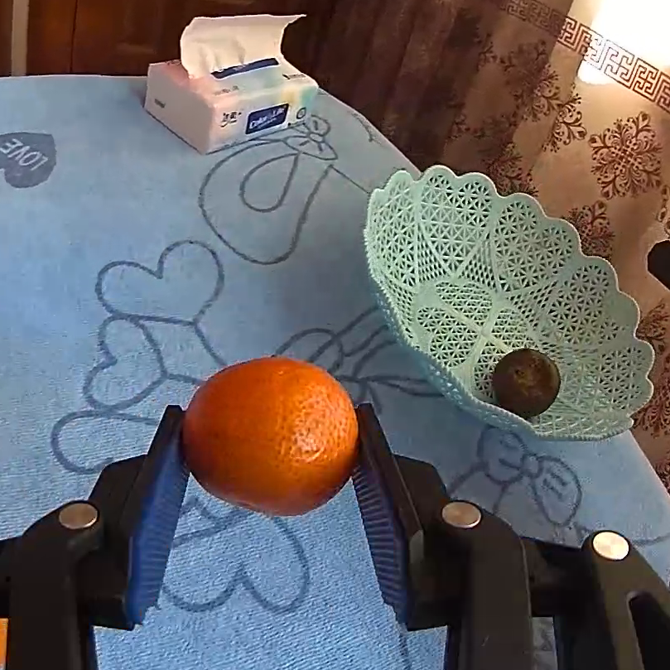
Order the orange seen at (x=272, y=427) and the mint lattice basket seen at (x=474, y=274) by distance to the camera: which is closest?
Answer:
the orange
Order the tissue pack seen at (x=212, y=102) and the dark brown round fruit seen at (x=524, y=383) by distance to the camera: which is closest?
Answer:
the dark brown round fruit
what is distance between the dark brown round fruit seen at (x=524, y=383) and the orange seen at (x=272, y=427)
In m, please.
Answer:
0.223 m
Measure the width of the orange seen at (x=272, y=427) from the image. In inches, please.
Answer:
1.4 in
